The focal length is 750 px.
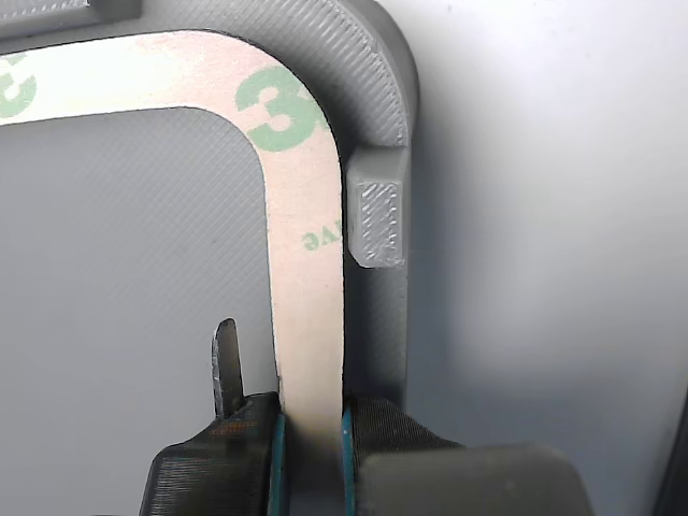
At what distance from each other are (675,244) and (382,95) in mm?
93

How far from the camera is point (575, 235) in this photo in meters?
0.168

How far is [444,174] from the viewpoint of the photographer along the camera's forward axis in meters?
0.166

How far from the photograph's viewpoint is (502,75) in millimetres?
156

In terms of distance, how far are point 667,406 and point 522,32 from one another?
107mm

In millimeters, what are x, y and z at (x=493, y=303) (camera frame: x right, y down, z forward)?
(33, 7, 177)

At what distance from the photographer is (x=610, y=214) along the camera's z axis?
0.542 ft

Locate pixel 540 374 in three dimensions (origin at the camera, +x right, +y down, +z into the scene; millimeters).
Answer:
(47, 25, 183)

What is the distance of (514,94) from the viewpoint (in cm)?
15.7

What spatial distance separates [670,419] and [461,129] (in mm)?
100

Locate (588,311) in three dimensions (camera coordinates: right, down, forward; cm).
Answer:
(5.7, 0.9, 17.5)

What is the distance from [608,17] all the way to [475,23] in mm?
31

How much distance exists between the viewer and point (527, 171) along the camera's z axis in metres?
0.163

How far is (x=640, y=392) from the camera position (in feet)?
0.598

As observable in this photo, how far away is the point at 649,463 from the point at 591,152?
0.306 feet

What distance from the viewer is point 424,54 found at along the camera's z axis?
0.156 meters

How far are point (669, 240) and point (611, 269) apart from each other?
0.055 feet

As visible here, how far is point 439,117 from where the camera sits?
0.529 feet
